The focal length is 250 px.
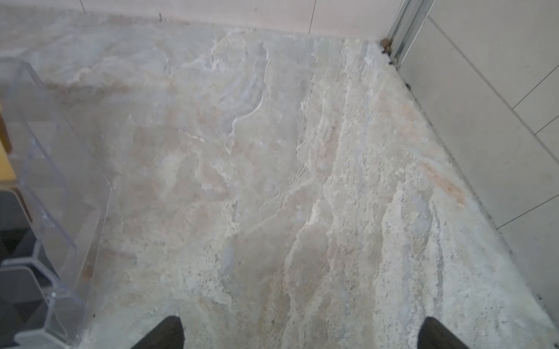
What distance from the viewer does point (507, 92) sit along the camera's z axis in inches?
9.96

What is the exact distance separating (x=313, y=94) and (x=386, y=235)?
0.607 feet

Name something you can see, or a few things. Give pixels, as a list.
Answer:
- clear acrylic card stand (56, 186)

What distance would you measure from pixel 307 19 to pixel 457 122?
259 millimetres

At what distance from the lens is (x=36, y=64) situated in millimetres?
275

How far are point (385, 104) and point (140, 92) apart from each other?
0.958ft

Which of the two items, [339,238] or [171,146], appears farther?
[171,146]

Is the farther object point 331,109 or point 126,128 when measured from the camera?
point 331,109

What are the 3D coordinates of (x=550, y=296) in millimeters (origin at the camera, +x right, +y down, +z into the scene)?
(234, 98, 198)

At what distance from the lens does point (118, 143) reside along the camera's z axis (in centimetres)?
23.3

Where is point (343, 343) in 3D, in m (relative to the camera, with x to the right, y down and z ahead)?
(0.044, 0.107, 0.165)

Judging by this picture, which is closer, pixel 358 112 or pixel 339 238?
pixel 339 238

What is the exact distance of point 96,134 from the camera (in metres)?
0.235

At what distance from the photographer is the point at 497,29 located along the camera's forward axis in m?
0.265

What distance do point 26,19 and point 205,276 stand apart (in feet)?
1.187

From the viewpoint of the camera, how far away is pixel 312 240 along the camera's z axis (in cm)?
20.6

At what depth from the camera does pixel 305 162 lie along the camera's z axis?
25.2 centimetres

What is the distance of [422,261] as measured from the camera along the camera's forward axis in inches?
8.25
